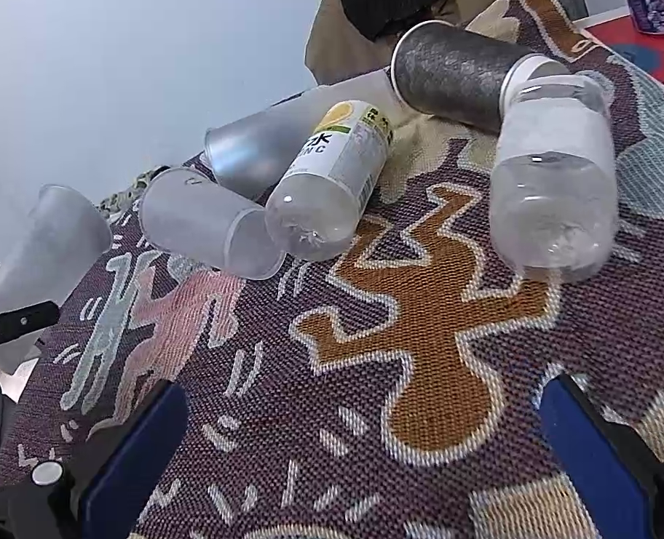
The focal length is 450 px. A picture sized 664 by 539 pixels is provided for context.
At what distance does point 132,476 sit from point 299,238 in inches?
9.61

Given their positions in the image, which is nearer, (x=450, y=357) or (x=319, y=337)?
(x=450, y=357)

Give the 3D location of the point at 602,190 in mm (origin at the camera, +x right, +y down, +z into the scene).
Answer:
(119, -34, 169)

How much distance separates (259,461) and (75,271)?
226 mm

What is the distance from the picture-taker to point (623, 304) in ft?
0.570

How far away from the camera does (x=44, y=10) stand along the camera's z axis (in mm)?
1413

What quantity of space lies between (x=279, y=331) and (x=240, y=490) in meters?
0.108

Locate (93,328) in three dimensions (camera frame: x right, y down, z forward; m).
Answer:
(-0.270, 0.068, 0.452)

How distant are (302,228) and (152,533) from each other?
0.226 meters

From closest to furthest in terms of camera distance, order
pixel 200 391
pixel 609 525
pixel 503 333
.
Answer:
1. pixel 609 525
2. pixel 503 333
3. pixel 200 391

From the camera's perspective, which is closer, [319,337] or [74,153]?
[319,337]

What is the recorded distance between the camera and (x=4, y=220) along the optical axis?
2.165 m

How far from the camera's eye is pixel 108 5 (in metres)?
1.440

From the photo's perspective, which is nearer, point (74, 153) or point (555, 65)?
point (555, 65)

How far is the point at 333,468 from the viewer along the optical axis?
0.200 m

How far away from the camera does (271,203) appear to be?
0.311 m

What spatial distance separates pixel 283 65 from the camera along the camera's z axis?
164.0cm

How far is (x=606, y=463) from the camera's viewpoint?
7.3 cm

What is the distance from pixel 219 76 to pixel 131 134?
0.516m

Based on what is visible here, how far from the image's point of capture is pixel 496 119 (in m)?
0.282

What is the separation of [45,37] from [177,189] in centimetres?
186.3

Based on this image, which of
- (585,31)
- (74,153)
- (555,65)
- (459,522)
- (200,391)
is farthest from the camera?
(74,153)

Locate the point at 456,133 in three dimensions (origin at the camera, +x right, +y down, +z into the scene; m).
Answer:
(0.101, -0.112, 0.346)
